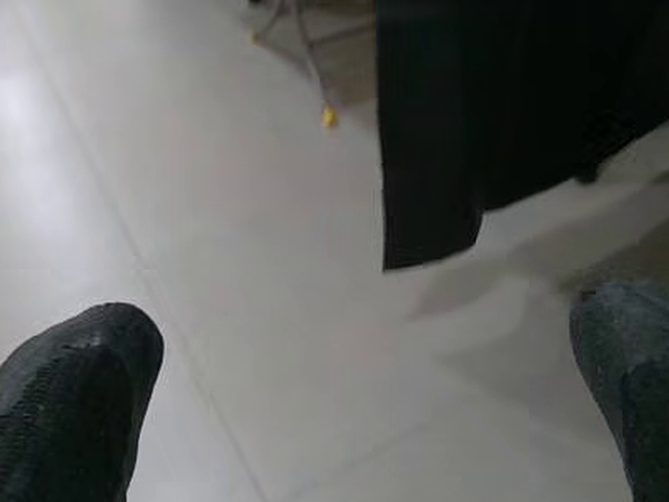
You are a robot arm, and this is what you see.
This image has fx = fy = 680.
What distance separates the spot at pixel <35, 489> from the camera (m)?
roughly 0.064 meters
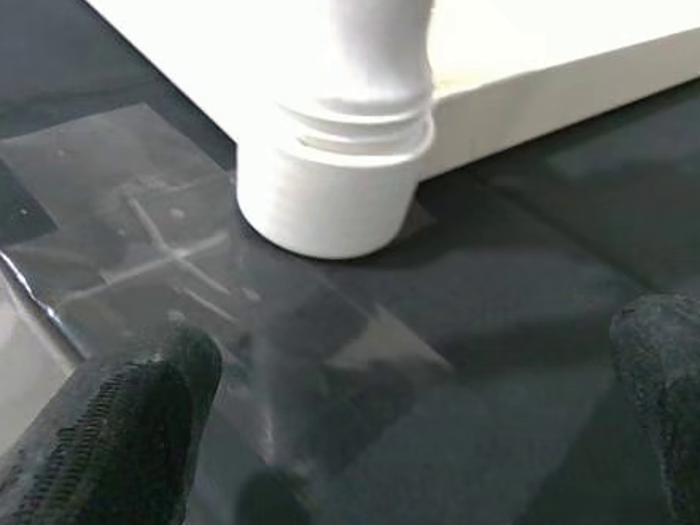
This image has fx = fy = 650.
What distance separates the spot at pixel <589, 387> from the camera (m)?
roughly 0.173 meters
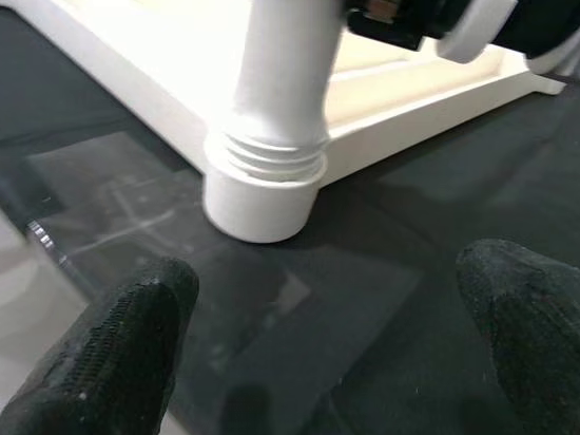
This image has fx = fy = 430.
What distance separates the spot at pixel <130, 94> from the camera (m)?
roughly 0.251 meters
